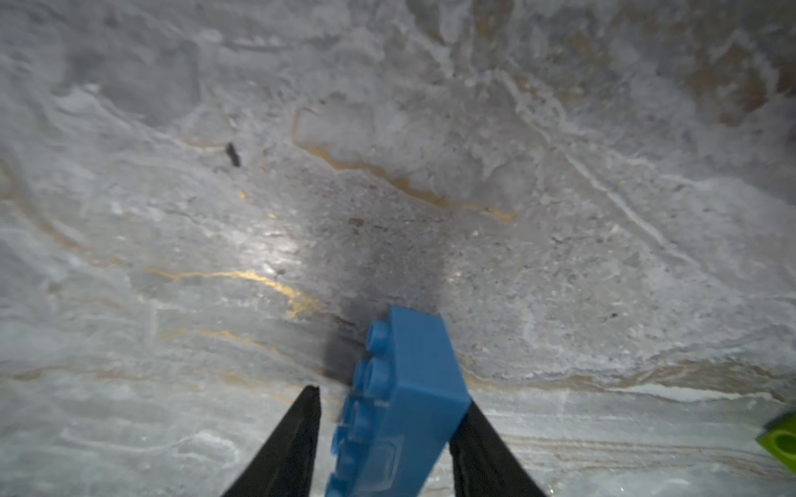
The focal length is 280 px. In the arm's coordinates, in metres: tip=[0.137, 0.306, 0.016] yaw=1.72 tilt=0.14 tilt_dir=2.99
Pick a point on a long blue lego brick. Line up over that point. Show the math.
Long blue lego brick: at (405, 387)
Going straight down, the gripper lands at: (388, 402)
Offset right in the picture: about 0.004 m
Offset up in the picture: about 0.025 m
Picture right, in the arm's axes = (cos(yaw), sin(yaw)) = (cos(1.72), sin(1.72)) = (-0.149, 0.989)
Picture up, in the arm's axes = (-sin(yaw), cos(yaw)) = (-0.989, -0.149)
Move = offset right * picture right + offset up * picture up = 0.004 * (-0.149, 0.989) + 0.025 * (-0.989, -0.149) = (-0.025, 0.000) m
Goal = tip + move = (0.137, 0.306) + (-0.025, 0.000) = (0.112, 0.306) m
Length of the move = sqrt((-0.025)^2 + 0.000^2) = 0.025 m
Lined up to begin with (within 0.02 m)? 0.025 >= 0.02, so no
